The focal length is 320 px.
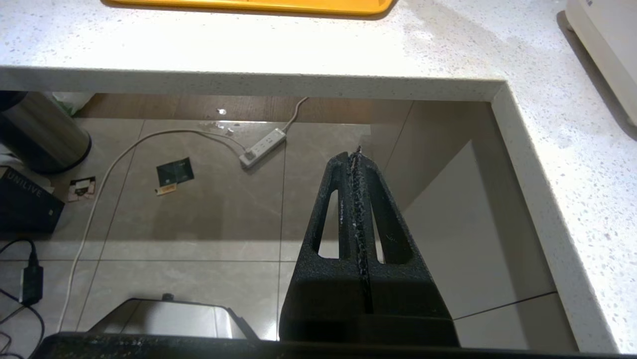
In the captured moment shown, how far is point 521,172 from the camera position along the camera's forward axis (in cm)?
35.4

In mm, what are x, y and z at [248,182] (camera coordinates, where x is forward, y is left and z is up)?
(1242, 281, -17)

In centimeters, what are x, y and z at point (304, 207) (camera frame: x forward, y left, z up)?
(119.9, 5.9, -11.1)

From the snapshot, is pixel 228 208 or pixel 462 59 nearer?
pixel 462 59

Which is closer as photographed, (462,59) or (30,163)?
(462,59)

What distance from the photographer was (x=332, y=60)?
377 mm

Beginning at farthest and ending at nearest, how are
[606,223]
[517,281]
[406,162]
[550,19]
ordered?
[406,162]
[550,19]
[517,281]
[606,223]

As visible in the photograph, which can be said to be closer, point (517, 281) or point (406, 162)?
point (517, 281)

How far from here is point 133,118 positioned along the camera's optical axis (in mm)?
1374

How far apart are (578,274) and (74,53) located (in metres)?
0.566

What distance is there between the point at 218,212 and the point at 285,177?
285mm

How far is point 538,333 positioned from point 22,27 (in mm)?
701

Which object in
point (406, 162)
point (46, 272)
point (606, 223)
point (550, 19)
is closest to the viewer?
point (606, 223)

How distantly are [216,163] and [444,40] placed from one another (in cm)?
104.8

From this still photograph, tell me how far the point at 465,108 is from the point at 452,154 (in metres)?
0.083

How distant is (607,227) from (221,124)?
1313 millimetres

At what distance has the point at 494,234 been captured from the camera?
1.453ft

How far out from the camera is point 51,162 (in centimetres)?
117.2

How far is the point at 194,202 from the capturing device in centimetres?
118.7

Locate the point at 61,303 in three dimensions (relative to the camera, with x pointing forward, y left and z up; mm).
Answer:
(991, 814, -397)

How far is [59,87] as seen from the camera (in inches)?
14.76

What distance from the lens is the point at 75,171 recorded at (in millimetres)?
1225

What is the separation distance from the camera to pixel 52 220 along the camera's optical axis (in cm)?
109.7
